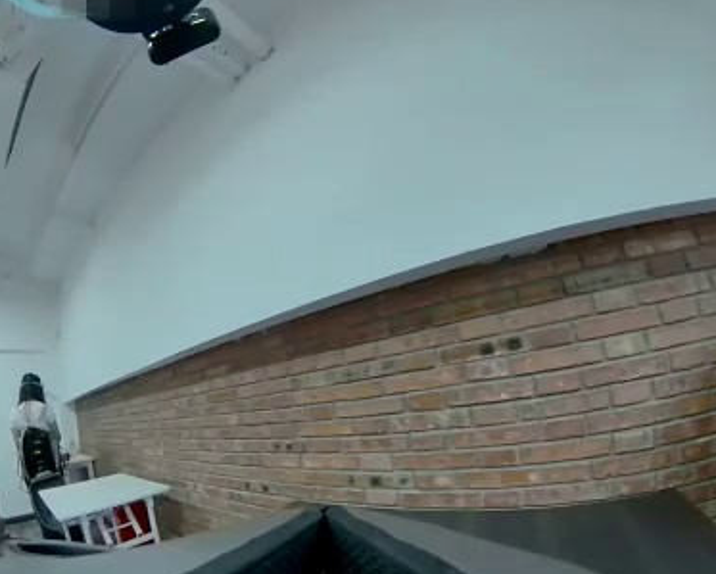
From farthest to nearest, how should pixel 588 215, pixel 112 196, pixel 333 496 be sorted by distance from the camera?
1. pixel 112 196
2. pixel 333 496
3. pixel 588 215

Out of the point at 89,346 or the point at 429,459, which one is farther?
the point at 89,346

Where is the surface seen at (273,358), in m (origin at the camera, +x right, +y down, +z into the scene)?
(-0.321, 0.262, 1.045)

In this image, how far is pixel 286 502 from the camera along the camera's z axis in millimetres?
863

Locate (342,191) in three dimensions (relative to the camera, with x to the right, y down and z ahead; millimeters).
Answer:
(-43, -290, 889)

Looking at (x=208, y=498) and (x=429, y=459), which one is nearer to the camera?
(x=429, y=459)

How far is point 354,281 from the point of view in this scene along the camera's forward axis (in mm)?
802

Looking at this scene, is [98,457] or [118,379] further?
[98,457]

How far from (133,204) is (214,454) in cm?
180.5

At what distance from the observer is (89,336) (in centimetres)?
189.7

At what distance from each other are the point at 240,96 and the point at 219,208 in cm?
63.4

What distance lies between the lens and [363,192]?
852mm

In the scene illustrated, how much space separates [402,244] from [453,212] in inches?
5.93

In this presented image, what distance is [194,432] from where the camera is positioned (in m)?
1.181

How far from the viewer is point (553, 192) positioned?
62.2 cm

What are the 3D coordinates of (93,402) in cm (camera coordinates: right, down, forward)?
(-259.9, 97.9, 202.1)

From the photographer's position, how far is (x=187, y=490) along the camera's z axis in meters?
1.136

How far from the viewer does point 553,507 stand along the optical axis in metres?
0.526

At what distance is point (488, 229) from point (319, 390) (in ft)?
2.286

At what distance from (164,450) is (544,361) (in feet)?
6.179

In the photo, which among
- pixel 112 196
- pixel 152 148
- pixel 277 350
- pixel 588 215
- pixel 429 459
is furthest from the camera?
pixel 112 196

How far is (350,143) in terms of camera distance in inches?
36.17

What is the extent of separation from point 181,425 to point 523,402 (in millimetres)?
1549
